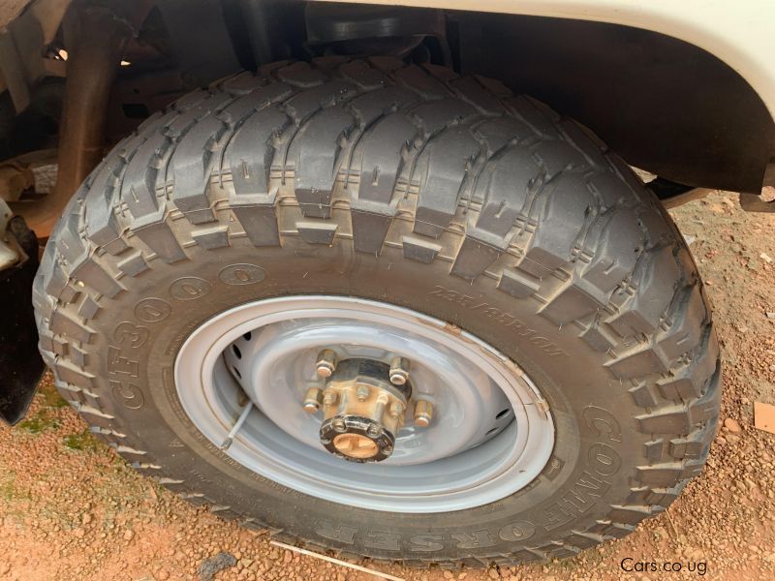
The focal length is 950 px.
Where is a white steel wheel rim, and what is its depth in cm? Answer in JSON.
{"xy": [366, 336], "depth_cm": 107.8}
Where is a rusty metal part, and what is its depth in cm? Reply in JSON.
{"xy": [362, 411], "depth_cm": 113.7}
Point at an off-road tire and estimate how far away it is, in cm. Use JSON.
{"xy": [397, 241], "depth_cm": 94.9}
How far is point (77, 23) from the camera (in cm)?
117.6
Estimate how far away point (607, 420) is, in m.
1.041
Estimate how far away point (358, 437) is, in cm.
114.2
